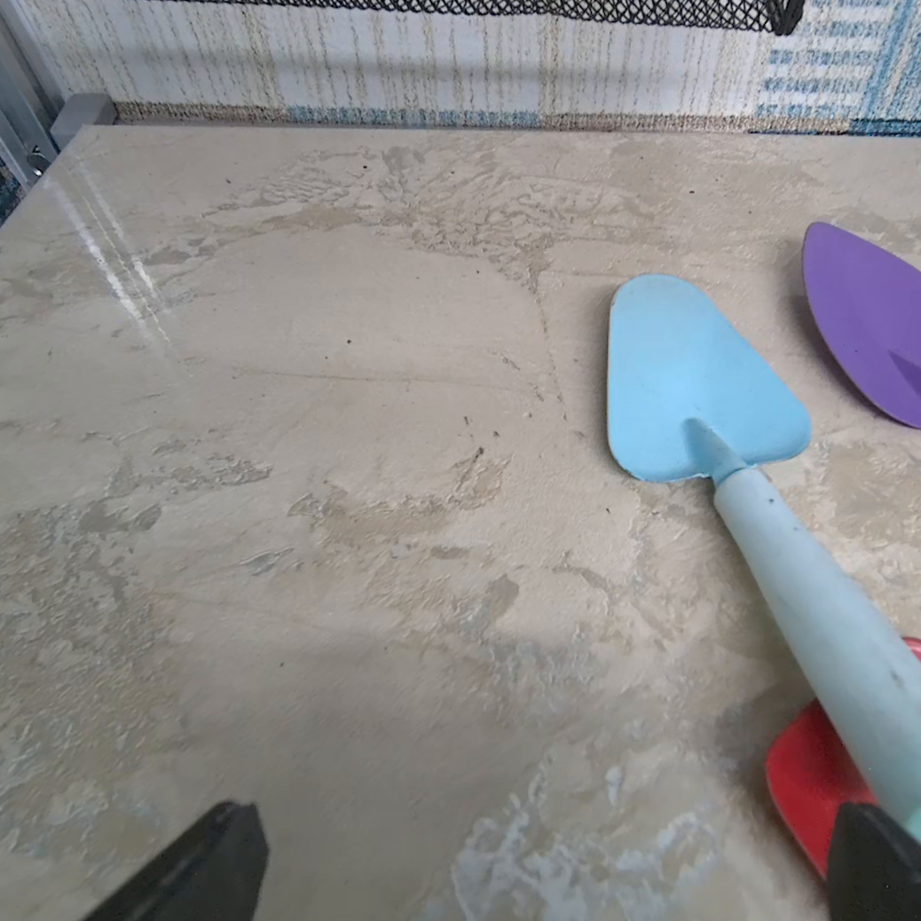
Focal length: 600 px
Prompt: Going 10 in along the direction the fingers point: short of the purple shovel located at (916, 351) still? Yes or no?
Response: No

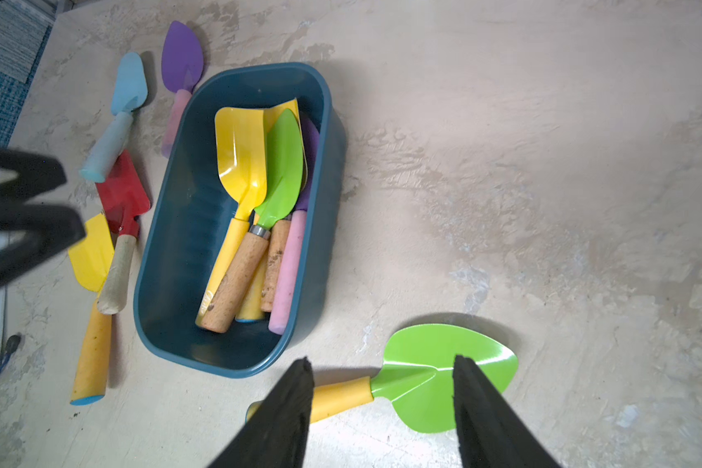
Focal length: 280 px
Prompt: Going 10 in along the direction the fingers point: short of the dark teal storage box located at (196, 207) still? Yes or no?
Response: No

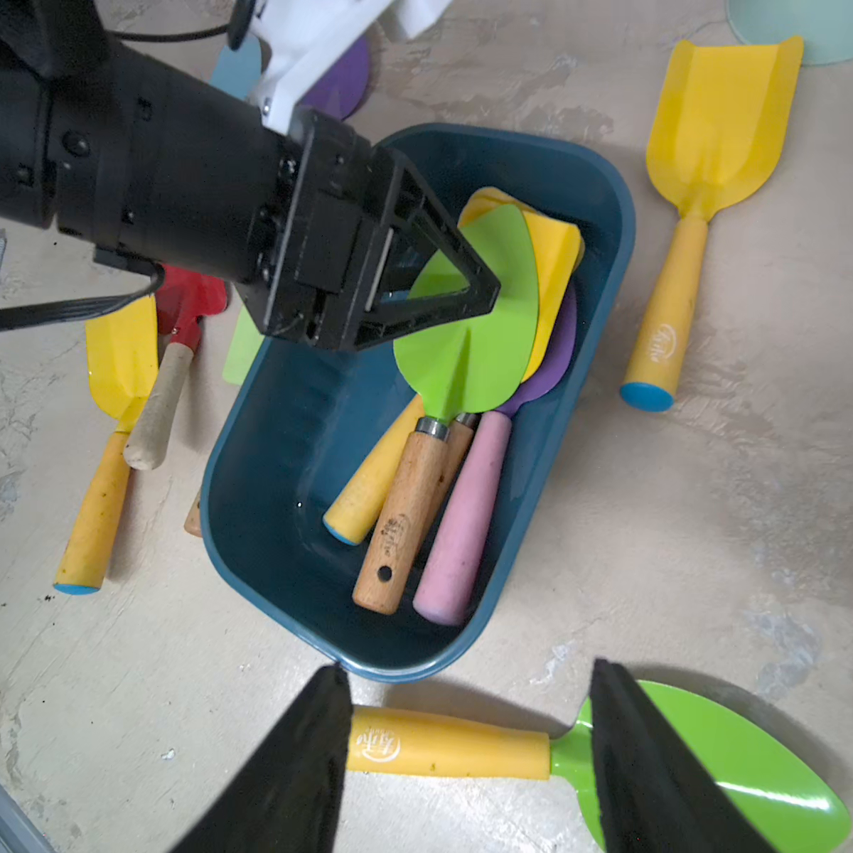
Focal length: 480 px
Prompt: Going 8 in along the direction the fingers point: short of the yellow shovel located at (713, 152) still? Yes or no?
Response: Yes

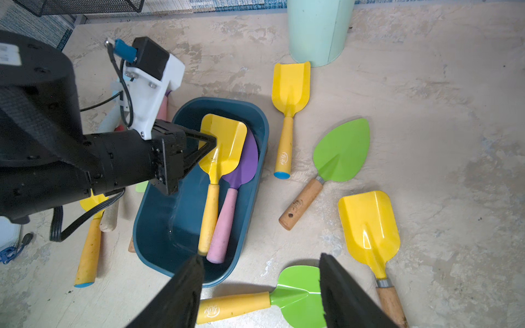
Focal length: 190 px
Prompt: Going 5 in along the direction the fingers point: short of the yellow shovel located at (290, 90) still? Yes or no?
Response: Yes

